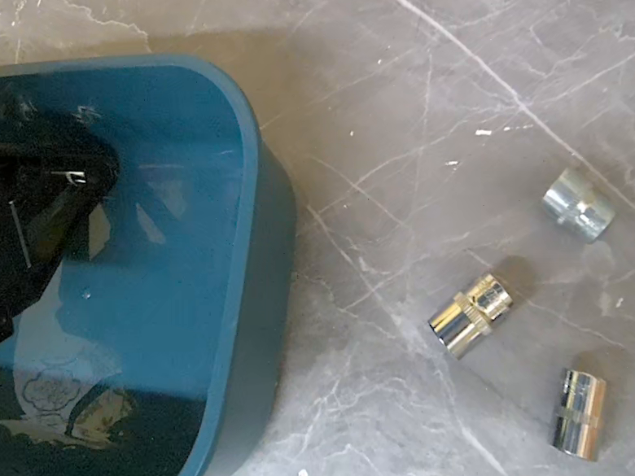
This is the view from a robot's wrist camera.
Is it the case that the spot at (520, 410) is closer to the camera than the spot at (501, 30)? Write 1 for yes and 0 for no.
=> 1
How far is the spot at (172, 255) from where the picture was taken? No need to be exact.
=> 10 inches
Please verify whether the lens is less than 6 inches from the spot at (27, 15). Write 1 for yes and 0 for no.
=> 0
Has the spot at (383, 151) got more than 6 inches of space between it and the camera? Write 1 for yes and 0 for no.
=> 1
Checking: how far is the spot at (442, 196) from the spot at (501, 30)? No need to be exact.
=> 3 inches
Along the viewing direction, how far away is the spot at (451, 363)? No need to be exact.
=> 8 inches
